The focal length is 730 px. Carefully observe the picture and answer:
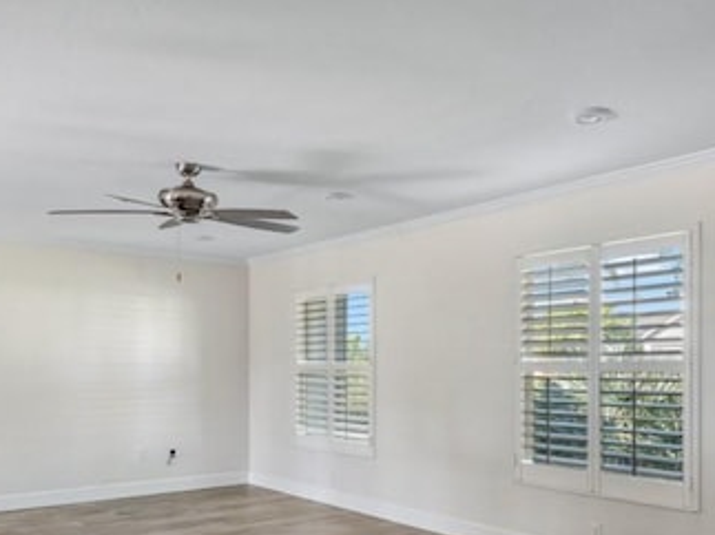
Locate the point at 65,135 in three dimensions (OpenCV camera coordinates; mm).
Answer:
(-1468, -644, 4018)

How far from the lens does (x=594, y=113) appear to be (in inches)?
138

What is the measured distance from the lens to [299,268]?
7657mm

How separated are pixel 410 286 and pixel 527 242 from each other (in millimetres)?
1311

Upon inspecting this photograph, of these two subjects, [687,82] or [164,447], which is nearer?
[687,82]

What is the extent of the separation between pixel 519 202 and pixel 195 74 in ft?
8.97

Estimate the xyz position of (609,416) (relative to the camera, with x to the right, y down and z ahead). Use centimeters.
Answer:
(160, 94, 439)

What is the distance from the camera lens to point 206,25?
2.77 metres

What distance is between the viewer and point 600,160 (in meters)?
4.28

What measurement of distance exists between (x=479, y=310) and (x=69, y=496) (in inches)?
180

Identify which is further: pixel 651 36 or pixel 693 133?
pixel 693 133

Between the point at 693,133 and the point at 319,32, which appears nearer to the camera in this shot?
the point at 319,32

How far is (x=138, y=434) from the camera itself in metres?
7.71

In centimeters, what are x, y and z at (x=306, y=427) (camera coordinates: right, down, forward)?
(-50, 164, 734)

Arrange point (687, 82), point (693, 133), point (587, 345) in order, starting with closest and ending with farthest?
1. point (687, 82)
2. point (693, 133)
3. point (587, 345)

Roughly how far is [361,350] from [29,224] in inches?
116

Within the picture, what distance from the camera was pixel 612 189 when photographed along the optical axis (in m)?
4.61

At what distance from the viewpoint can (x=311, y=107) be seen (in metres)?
3.53

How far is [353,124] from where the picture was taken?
3774mm

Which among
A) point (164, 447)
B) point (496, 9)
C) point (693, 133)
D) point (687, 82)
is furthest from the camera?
point (164, 447)

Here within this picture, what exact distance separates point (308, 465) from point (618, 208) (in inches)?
167

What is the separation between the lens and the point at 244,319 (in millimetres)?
8474

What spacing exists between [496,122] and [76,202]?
3.30 m
